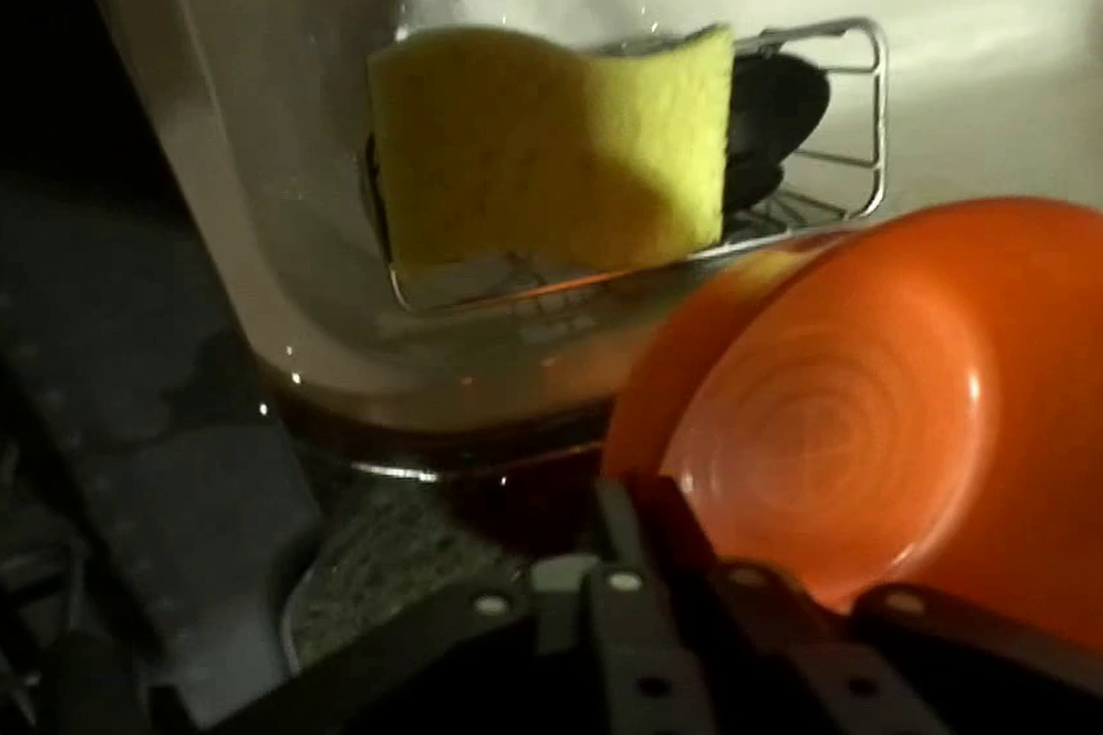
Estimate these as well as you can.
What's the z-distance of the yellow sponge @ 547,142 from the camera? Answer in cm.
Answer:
About 30.1cm
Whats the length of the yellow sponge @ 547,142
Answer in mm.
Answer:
About 115mm
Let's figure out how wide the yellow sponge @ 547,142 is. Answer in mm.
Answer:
About 67mm
